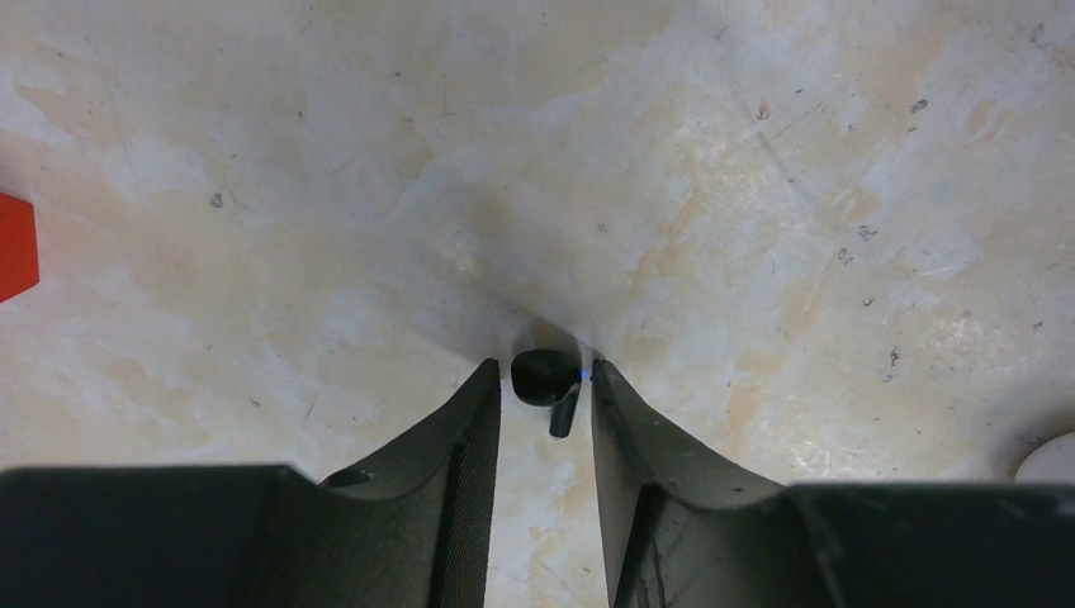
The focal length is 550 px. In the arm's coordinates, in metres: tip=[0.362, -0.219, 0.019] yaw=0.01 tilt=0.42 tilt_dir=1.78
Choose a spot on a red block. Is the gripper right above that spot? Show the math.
Red block: at (20, 275)
Going straight down, the gripper lands at: (546, 375)
Error right in the image ≈ -0.136 m
Error up in the image ≈ 0.027 m
Image right, in the arm's axes = (cos(yaw), sin(yaw)) = (cos(0.01), sin(0.01)) = (1.000, 0.010)
Image up, in the arm's axes = (-sin(yaw), cos(yaw)) = (-0.010, 1.000)
Move = error right × image right + error up × image up = -0.136 × (1.000, 0.010) + 0.027 × (-0.010, 1.000) = (-0.136, 0.026) m
Goal = tip + move = (0.362, -0.219) + (-0.136, 0.026) = (0.226, -0.193) m
Distance to move = √((-0.136)² + 0.026²) = 0.138 m
Lined up (within 0.02 m)? 0.138 ≥ 0.02, so no
